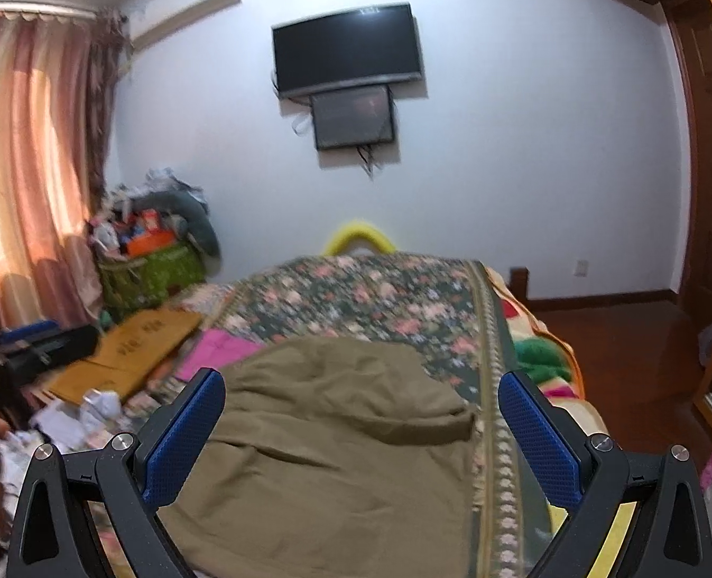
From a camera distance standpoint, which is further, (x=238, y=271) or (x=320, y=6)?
(x=238, y=271)

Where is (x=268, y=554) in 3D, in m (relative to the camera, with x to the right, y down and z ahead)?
(-0.066, 0.199, 0.177)

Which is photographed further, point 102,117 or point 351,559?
point 102,117

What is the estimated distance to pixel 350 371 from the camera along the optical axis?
474 millimetres

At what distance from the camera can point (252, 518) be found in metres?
0.210

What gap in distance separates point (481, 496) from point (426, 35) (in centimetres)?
180.8

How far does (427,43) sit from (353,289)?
134.4cm

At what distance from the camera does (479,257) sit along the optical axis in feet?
5.463

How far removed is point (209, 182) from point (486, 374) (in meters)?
1.849

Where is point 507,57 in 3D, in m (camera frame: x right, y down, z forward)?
(0.770, -1.182, 1.223)

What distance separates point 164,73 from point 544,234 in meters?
2.544

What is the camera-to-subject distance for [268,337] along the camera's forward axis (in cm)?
78.7

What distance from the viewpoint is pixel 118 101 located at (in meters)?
1.616

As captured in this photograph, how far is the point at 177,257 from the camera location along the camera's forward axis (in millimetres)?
1659

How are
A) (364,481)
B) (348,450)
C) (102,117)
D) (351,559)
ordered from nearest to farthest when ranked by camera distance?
(351,559) < (364,481) < (348,450) < (102,117)

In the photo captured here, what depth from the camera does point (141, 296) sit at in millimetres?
1556

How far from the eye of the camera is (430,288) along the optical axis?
78.9 centimetres

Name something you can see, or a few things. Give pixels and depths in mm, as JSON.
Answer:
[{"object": "bright blanket", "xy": [544, 355], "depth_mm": 461}]
